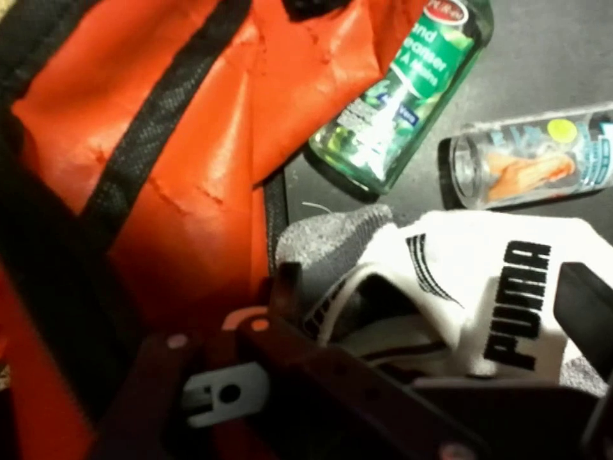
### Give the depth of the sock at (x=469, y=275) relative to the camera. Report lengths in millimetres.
189

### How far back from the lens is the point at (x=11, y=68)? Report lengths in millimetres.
133

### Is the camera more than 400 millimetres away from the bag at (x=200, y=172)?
No

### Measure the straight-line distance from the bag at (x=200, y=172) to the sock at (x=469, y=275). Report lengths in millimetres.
113

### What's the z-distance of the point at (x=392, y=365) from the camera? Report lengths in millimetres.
191

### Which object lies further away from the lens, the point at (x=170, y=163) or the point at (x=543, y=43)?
point at (x=543, y=43)

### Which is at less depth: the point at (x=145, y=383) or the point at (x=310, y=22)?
point at (x=145, y=383)

